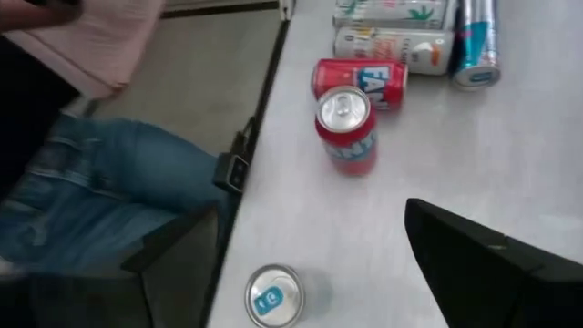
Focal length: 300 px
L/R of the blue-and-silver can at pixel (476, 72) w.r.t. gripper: Right
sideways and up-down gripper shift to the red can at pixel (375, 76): Right: 9.5 centimeters and up: 2.8 centimeters
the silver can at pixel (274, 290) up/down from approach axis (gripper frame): Down: 12.7 centimeters
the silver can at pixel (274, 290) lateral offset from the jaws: Left: 2.4 centimeters
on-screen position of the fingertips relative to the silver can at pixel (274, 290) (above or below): Above
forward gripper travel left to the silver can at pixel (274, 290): 9.5 centimeters
